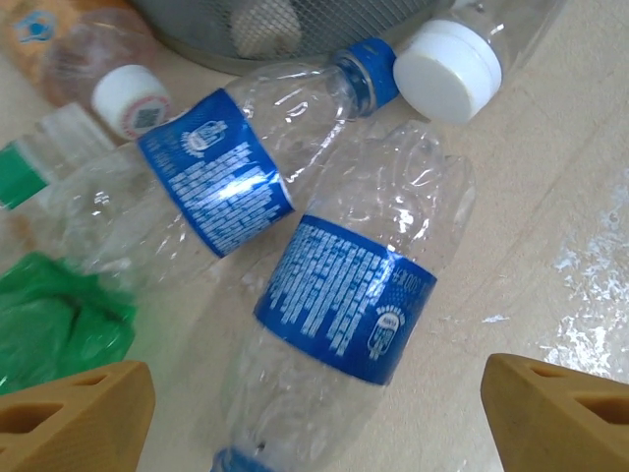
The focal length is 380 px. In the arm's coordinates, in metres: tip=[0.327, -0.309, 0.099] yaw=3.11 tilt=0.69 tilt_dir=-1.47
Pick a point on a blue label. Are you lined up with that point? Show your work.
Blue label: at (349, 306)
Where the gripper would land, going straight down: (321, 363)
Offset right in the image ~ 0.009 m
Offset up in the image ~ 0.017 m
Image right, in the arm's axes = (cos(yaw), sin(yaw)) = (cos(3.11), sin(3.11)) = (-1.000, 0.032)
Image up, in the arm's axes = (-sin(yaw), cos(yaw)) = (-0.032, -1.000)
Move = offset right * image right + offset up * image up = 0.009 * (-1.000, 0.032) + 0.017 * (-0.032, -1.000) = (-0.010, -0.017) m
Goal = tip + move = (0.327, -0.309) + (-0.010, -0.017) = (0.317, -0.326) m
Length of the move = sqrt((-0.010)**2 + (-0.017)**2) = 0.01972 m
Lined up (within 0.02 m)? 0.01972 < 0.02, so yes
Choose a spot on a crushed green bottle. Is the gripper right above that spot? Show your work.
Crushed green bottle: at (54, 319)
Where the gripper would land, going straight down: (321, 363)
Offset right in the image ~ -0.097 m
Offset up in the image ~ 0.013 m
Image right, in the arm's axes = (cos(yaw), sin(yaw)) = (cos(3.11), sin(3.11)) = (-1.000, 0.032)
Image up, in the arm's axes = (-sin(yaw), cos(yaw)) = (-0.032, -1.000)
Move = offset right * image right + offset up * image up = -0.097 * (-1.000, 0.032) + 0.013 * (-0.032, -1.000) = (0.097, -0.016) m
Goal = tip + move = (0.327, -0.309) + (0.097, -0.016) = (0.424, -0.325) m
Length of the move = sqrt(0.097**2 + (-0.016)**2) = 0.098 m
Lined up (within 0.02 m)? 0.098 >= 0.02, so no
